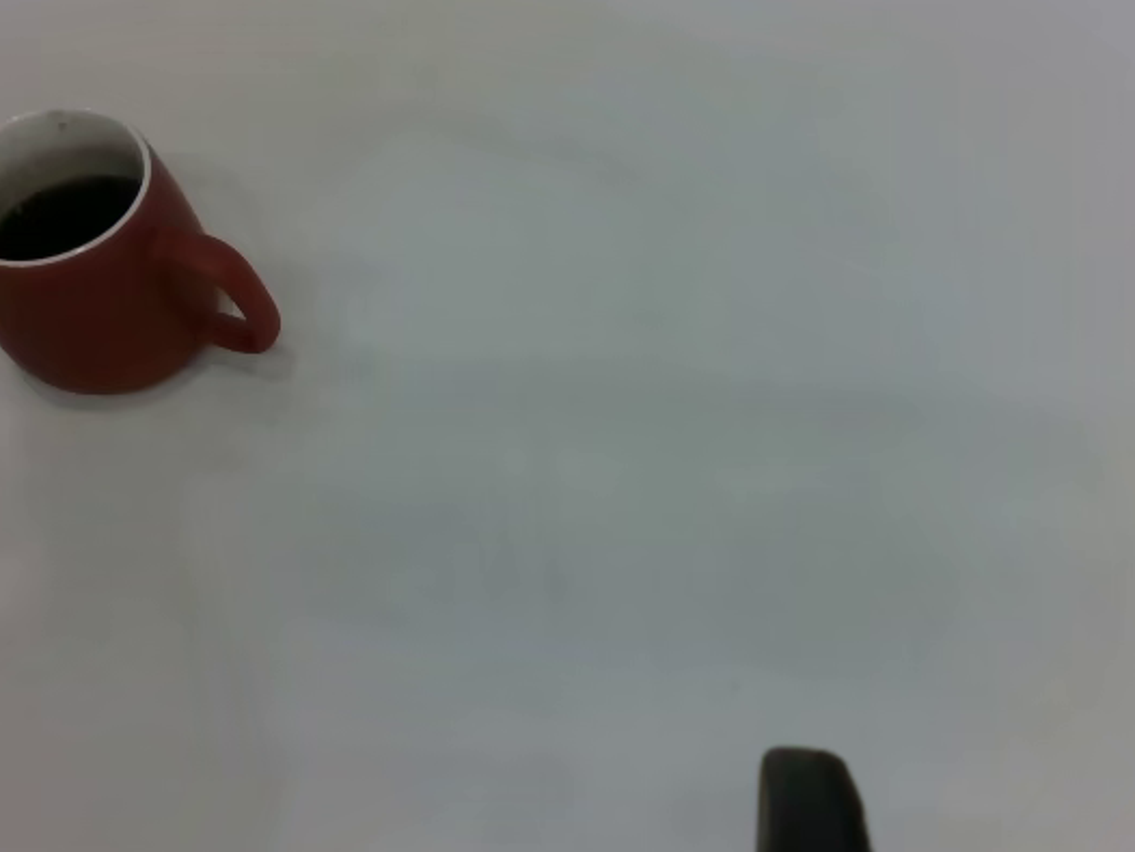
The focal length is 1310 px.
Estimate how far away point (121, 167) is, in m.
0.53
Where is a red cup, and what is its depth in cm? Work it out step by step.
Pixel: (85, 277)
Opposite edges: (2, 345), (183, 195)
Size in the image = sqrt((183 - 2)^2 + (345 - 195)^2) = 235 px
True size ≈ 9.6 cm
Depth = focal length * true size / size in the image = 1310 * 9.6 / 235 = 53.5 cm
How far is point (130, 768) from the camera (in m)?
0.48
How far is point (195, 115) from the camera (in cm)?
63.1
